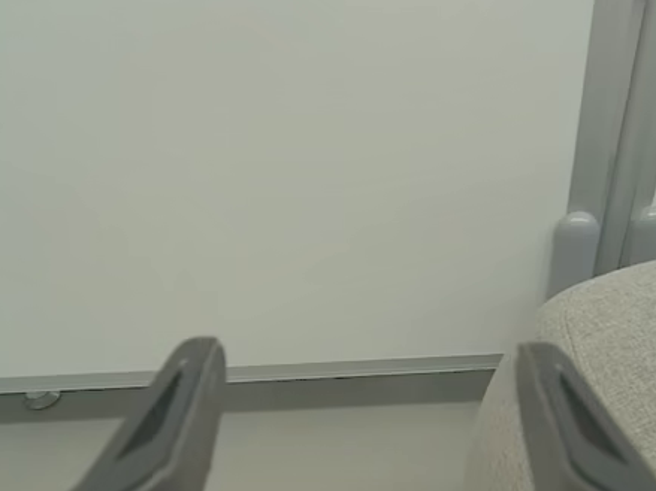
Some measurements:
Input: Estimate the distance that separates pixel x=266, y=158 and pixel x=492, y=443. Answer in m. Answer in JSON.
Output: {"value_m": 0.362}
Input: Find the depth of pixel x=387, y=18. Answer in m. Answer in JSON.
Output: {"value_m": 0.617}
Input: Estimate the distance from the camera to pixel x=492, y=443. Answer in m. Answer in JSON.
Output: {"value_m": 0.400}
Input: Checking: how far is pixel x=266, y=158 from my camera right now in m? Answer in JSON.
Output: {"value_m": 0.672}
